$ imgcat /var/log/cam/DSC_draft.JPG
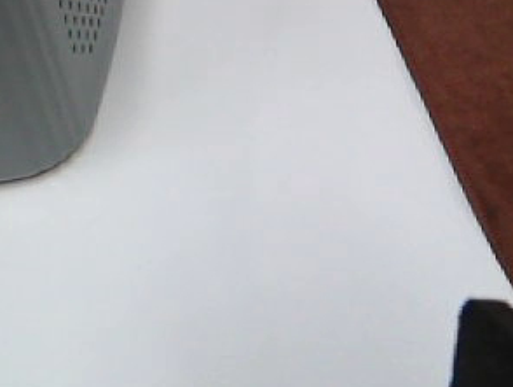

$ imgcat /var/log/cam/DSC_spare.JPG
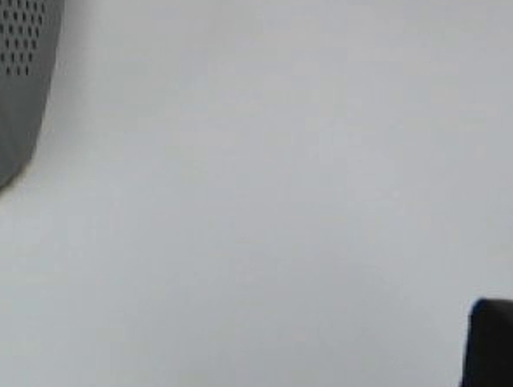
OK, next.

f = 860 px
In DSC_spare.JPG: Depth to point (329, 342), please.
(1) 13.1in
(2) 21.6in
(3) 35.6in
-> 1
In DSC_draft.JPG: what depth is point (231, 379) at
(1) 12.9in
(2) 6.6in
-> 1
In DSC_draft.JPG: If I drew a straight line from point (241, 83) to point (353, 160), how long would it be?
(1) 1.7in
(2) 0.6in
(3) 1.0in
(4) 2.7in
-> 4
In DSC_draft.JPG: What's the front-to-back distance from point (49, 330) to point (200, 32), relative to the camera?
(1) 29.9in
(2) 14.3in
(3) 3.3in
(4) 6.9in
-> 3
